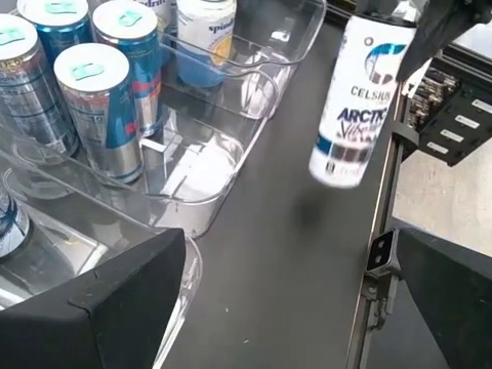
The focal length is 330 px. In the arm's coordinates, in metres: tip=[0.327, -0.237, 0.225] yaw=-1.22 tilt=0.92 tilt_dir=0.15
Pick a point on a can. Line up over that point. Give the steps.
Can: pixel (344, 154)
Spot straight below the gripper: (206, 336)
Gap right in the picture: about 0.102 m
Gap up in the picture: about 0.145 m
Picture right, in the arm's axes = (cos(yaw), sin(yaw)) = (cos(-1.22), sin(-1.22)) = (0.344, -0.939)
Picture up, in the arm's axes = (-sin(yaw), cos(yaw)) = (0.939, 0.344)
Move = gap right * picture right + gap up * picture up = 0.102 * (0.344, -0.939) + 0.145 * (0.939, 0.344) = (0.171, -0.046) m
New position = tip + move = (0.327, -0.237) + (0.171, -0.046) = (0.498, -0.283) m
Length of the move = sqrt(0.171^2 + (-0.046)^2) = 0.177 m
Lined up before moving (within 0.02 m)? 0.177 >= 0.02, so no
